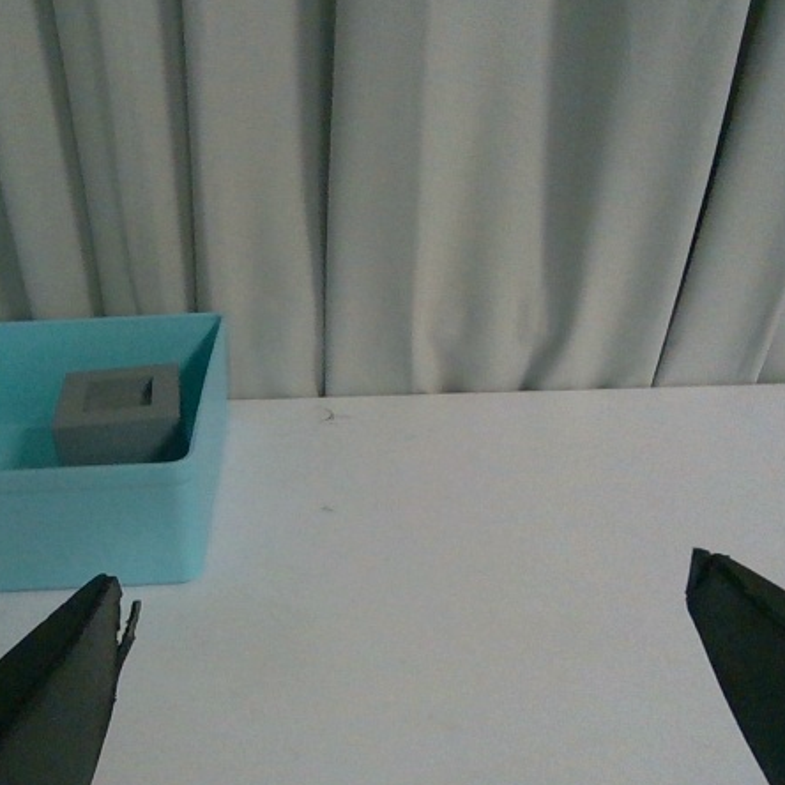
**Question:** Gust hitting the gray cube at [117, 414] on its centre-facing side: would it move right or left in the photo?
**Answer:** left

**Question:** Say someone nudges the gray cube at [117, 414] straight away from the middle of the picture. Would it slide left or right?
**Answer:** left

